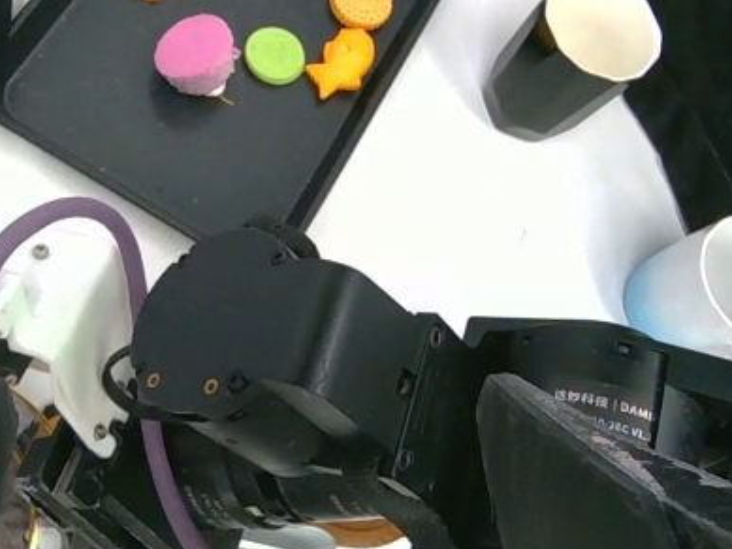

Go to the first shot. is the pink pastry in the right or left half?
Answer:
left
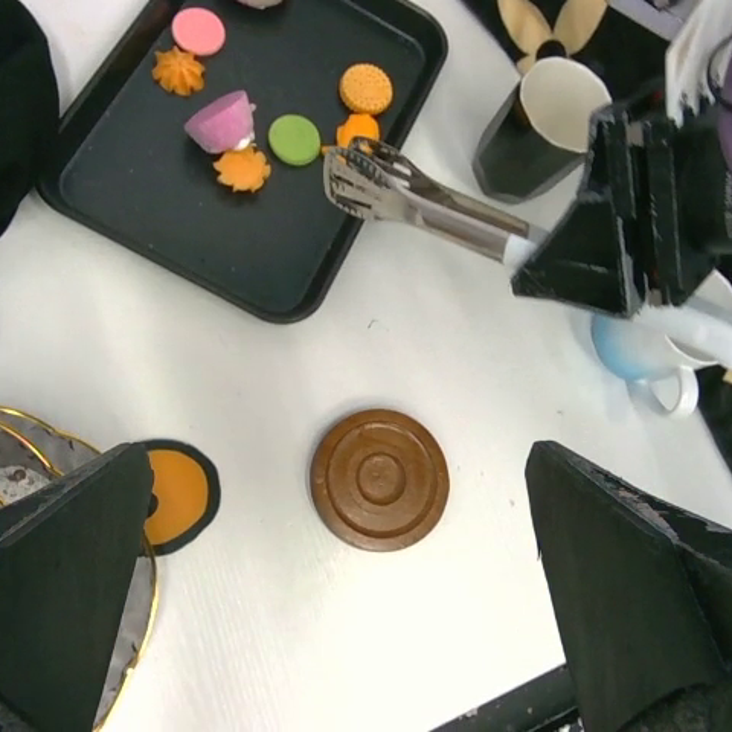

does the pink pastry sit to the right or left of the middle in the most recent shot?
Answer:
left
